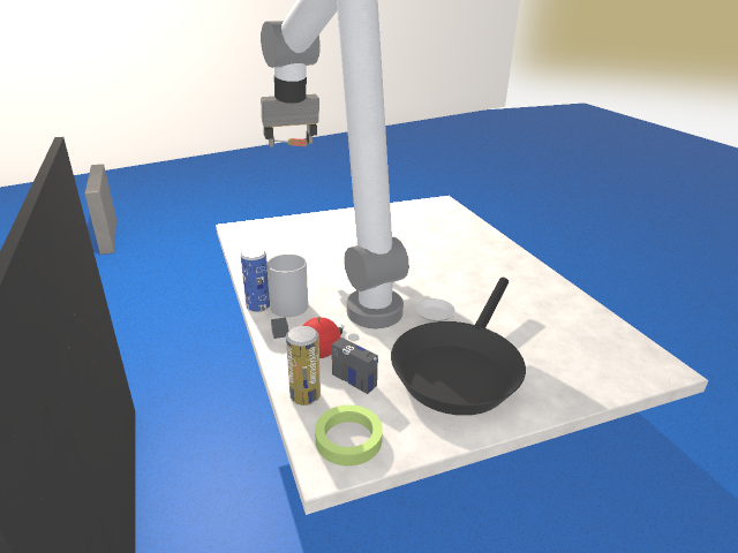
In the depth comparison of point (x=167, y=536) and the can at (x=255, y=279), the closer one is the can at (x=255, y=279).
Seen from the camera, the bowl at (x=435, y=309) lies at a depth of 1.180 metres.
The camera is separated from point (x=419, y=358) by 1.026 metres.
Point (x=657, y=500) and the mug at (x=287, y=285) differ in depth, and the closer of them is the mug at (x=287, y=285).
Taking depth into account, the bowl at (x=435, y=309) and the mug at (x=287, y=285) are 0.327 metres apart.
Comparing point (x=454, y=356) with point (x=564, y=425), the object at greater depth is point (x=454, y=356).
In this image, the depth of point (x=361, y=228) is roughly 1.053 metres.
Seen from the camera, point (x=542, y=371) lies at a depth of 1.006 metres.
